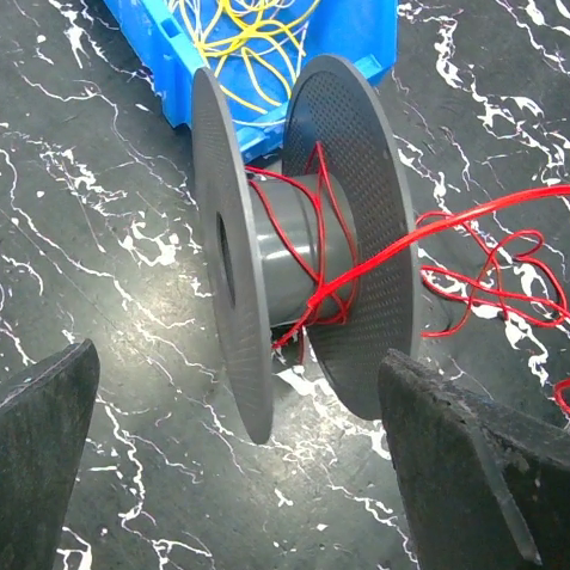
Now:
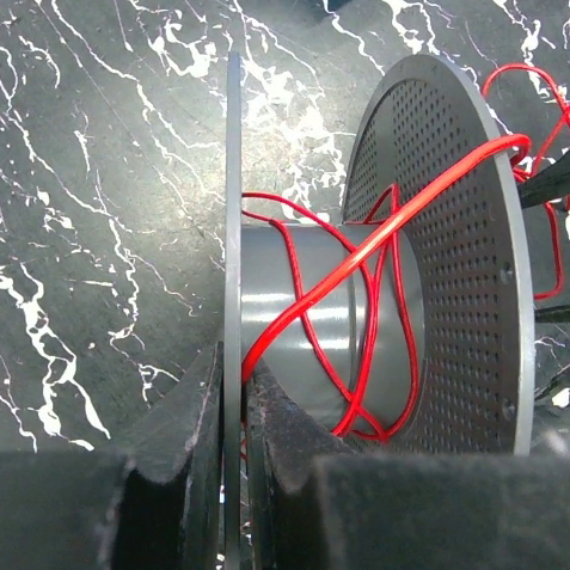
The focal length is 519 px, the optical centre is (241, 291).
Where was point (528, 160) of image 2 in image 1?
[463, 286]
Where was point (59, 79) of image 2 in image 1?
[42, 287]
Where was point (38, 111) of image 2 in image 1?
[27, 318]
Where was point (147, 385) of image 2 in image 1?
[163, 560]
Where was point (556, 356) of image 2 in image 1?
hidden
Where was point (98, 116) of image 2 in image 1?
[82, 314]
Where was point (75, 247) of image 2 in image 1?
hidden
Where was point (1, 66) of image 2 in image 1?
out of view
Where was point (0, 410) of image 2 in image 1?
out of view
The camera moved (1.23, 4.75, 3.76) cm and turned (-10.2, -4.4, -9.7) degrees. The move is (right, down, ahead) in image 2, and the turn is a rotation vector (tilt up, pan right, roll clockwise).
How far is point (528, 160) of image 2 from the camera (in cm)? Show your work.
Same point in image 1: (463, 286)
Lens distortion: small
With the camera's turn undone = (463, 286) rotated by (10.2, 4.4, 9.7) degrees = (520, 234)
Disparity in y = 234 − 160 = 74 px
Pixels from centre = 234 − 291 = -57 px
Depth = (focal length × move down − pixels from centre × move ahead) ÷ disparity = (519 × 4.75 − (-57) × 3.76) ÷ 74 = (2465.25 − (-214.32)) ÷ 74 = 2679.57 ÷ 74 = 36.2 cm
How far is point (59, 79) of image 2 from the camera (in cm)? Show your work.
Same point in image 1: (42, 287)
Lens distortion: small
With the camera's turn undone = (42, 287) rotated by (10.2, 4.4, 9.7) degrees = (94, 165)
Disparity in y = 165 − 79 = 86 px
Pixels from centre = 165 − 291 = -126 px
Depth = (focal length × move down − pixels from centre × move ahead) ÷ disparity = (519 × 4.75 − (-126) × 3.76) ÷ 86 = (2465.25 − (-473.76)) ÷ 86 = 2939.01 ÷ 86 = 34.2 cm
